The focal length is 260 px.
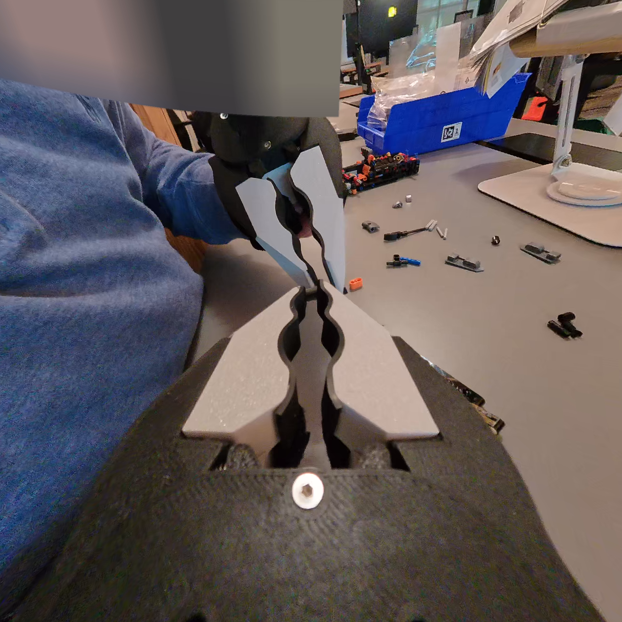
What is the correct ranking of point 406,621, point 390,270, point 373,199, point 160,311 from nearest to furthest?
point 406,621 < point 160,311 < point 390,270 < point 373,199

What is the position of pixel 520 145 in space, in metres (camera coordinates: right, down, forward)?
(0.420, -0.331, 0.523)

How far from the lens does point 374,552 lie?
42mm

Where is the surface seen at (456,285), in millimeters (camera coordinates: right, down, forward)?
(151, -26, 270)

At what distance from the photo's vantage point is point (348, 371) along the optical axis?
8.0 centimetres

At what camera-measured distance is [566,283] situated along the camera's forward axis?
0.247 metres

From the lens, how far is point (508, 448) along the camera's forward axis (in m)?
0.160

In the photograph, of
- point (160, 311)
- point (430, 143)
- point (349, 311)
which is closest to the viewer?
point (349, 311)

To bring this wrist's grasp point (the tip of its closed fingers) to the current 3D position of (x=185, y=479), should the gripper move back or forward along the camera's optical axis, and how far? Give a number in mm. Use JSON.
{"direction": "back", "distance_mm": 98}

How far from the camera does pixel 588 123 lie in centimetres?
180.5

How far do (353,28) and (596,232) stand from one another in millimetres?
4580

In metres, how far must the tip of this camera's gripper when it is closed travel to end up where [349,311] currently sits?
0.049

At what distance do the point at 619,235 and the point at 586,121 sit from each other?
2532mm

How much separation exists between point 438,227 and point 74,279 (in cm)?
38.8

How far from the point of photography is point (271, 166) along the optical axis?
192mm

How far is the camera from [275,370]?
8.0 centimetres

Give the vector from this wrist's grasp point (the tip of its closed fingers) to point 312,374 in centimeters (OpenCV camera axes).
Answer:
(0.0, 6.9, 7.0)

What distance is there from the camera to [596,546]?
12.6 centimetres

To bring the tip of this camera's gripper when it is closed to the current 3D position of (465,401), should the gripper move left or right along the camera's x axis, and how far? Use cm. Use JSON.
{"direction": "right", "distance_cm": 4.2}

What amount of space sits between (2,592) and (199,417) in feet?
0.568

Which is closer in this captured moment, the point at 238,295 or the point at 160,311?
the point at 160,311

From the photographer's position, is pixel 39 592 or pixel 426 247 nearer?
pixel 39 592

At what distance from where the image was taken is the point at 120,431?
0.538 feet

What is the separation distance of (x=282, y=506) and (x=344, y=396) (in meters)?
0.032

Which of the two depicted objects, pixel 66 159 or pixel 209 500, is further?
pixel 66 159

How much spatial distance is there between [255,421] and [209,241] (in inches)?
12.30

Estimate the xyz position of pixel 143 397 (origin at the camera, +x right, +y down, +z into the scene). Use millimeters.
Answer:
(-117, 61, 182)
